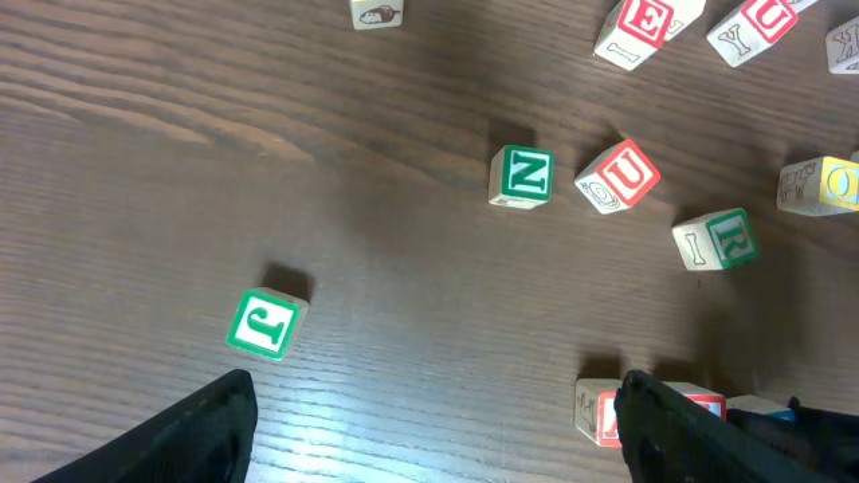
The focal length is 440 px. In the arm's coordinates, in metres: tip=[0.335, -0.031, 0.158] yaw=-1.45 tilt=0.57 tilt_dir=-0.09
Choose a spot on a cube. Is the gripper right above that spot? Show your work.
Cube: at (714, 239)
Going straight down, the gripper lands at: (393, 325)
Error right in the image: about 0.186 m
Error up in the image: about 0.052 m
Image right, in the arm's axes = (cos(yaw), sin(yaw)) = (cos(-1.45), sin(-1.45)) = (0.121, -0.993)
Image up, in the arm's axes = (-sin(yaw), cos(yaw)) = (0.993, 0.121)
Move = error right * image right + error up * image up = 0.186 * (0.121, -0.993) + 0.052 * (0.993, 0.121) = (0.074, -0.178) m
New position = tip + move = (0.335, -0.031) + (0.074, -0.178) = (0.409, -0.209) m
Distance to move = sqrt(0.074^2 + (-0.178)^2) = 0.193 m
Lined up (within 0.02 m)? 0.193 >= 0.02, so no
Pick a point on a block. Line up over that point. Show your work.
Block: at (270, 314)
Going straight down, the gripper lands at: (393, 325)
Error right in the image: about -0.065 m
Error up in the image: about 0.008 m
Image right, in the arm's axes = (cos(yaw), sin(yaw)) = (cos(-1.45), sin(-1.45)) = (0.121, -0.993)
Image up, in the arm's axes = (-sin(yaw), cos(yaw)) = (0.993, 0.121)
Move = error right * image right + error up * image up = -0.065 * (0.121, -0.993) + 0.008 * (0.993, 0.121) = (0.000, 0.066) m
New position = tip + move = (0.335, -0.031) + (0.000, 0.066) = (0.335, 0.035) m
Distance to move = sqrt(0.000^2 + 0.066^2) = 0.066 m
Lined up before moving (within 0.02 m)? 0.066 >= 0.02, so no
